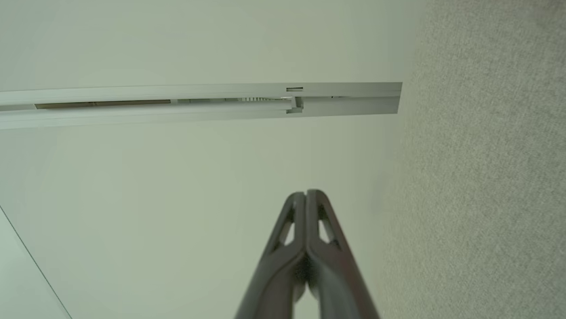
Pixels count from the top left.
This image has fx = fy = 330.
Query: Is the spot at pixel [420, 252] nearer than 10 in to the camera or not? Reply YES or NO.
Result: NO.
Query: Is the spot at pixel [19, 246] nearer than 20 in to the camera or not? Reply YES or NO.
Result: NO.
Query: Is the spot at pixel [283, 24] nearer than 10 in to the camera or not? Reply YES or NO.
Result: NO.
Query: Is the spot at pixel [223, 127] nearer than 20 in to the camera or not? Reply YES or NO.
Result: NO.
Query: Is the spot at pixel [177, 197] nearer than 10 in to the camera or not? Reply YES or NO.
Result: NO.
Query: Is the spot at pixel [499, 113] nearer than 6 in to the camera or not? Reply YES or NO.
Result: NO.
